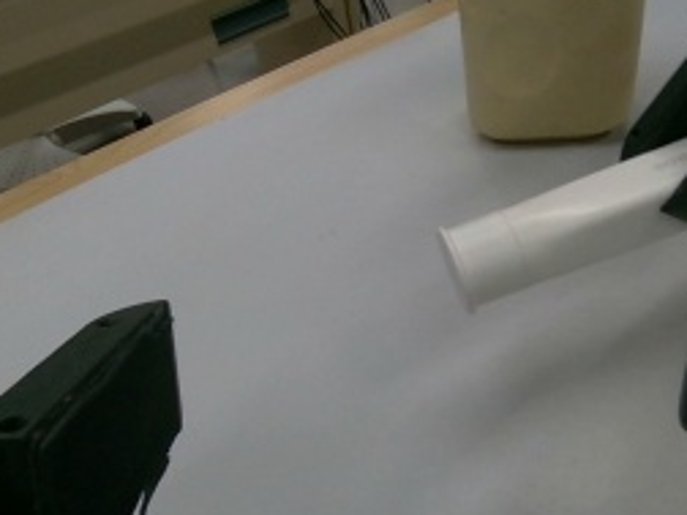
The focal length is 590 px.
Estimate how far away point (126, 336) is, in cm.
8.1
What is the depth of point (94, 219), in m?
0.338
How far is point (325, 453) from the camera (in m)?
0.194
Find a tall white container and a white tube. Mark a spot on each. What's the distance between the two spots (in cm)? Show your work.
Tall white container: pixel (552, 14), depth ≈ 26.1 cm
White tube: pixel (592, 219), depth ≈ 16.3 cm
Offset in the image plane ≈ 10.5 cm
Depth offset = 26.1 − 16.3 = 9.8 cm
Distance = √(offset in the image plane² + depth offset²) = √(10.5² + 9.8²) = 14.4 cm
